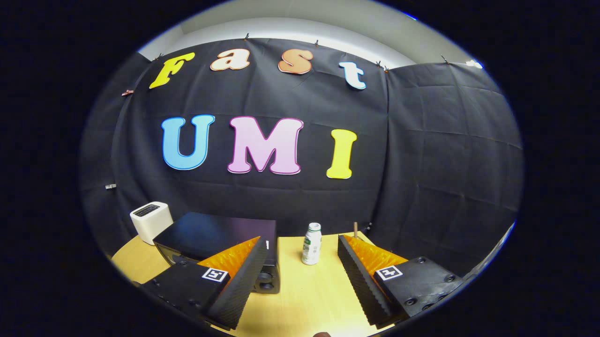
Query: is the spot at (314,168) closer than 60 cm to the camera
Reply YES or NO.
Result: NO.
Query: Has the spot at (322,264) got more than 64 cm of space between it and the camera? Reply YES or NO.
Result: NO.
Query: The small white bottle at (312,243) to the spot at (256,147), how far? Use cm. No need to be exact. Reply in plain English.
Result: roughly 58 cm
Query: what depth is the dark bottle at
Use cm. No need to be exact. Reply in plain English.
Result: I don't see the dark bottle anywhere in the frame.
